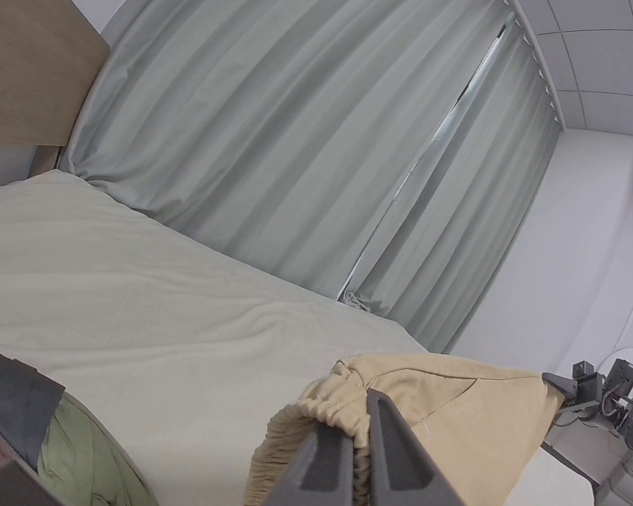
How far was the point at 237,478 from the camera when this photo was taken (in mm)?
240

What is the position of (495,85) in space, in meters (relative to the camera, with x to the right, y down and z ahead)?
(1.148, -1.153, 1.240)

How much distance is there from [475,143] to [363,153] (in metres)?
0.81

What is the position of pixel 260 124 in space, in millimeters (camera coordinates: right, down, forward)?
(-242, -525, 982)

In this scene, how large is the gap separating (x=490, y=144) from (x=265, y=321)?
1.74 m

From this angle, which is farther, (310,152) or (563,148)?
(563,148)

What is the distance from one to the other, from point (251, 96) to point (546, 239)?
2.44 metres

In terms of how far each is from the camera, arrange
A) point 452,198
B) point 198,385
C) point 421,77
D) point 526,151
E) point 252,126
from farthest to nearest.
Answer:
point 526,151 → point 452,198 → point 421,77 → point 252,126 → point 198,385

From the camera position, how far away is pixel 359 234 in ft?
4.30

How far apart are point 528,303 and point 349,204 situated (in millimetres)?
1778

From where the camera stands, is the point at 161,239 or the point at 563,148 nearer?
the point at 161,239

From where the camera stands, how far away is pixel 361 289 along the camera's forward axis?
4.835ft

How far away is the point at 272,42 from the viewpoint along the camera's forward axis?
85.2cm

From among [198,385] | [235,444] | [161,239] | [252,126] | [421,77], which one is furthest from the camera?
[421,77]

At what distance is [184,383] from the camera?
0.34 meters

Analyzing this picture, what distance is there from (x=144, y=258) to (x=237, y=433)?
1.699 feet

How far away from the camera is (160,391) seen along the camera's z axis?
11.99 inches

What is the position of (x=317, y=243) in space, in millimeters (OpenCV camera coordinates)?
(4, -46, 1249)

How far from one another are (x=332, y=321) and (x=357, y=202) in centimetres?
59.3

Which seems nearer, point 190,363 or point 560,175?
point 190,363

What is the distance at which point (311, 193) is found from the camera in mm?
1142

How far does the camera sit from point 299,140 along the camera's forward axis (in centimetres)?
103.7

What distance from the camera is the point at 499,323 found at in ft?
5.75
